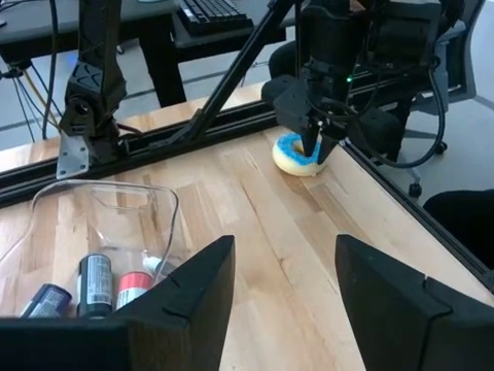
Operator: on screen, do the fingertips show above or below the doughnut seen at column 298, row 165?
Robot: below
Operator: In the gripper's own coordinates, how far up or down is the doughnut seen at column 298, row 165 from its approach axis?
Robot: down 8.0 centimetres
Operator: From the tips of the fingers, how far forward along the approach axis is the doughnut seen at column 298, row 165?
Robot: 37.8 centimetres
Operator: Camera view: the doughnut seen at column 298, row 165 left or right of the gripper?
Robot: right
